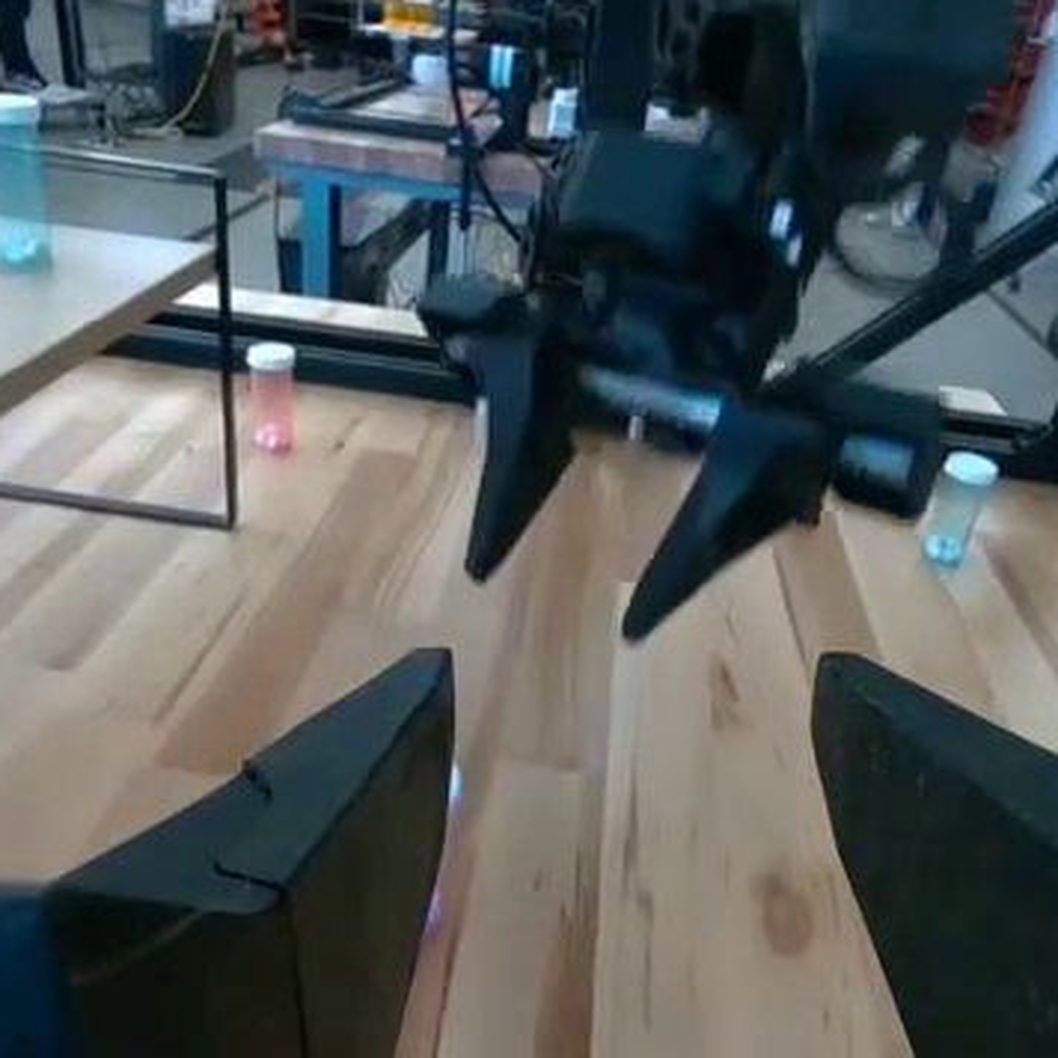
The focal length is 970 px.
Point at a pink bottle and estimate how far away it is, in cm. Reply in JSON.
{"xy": [271, 358], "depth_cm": 56.4}
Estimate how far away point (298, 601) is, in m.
0.46
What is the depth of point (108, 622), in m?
0.43
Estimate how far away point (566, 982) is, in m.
0.30
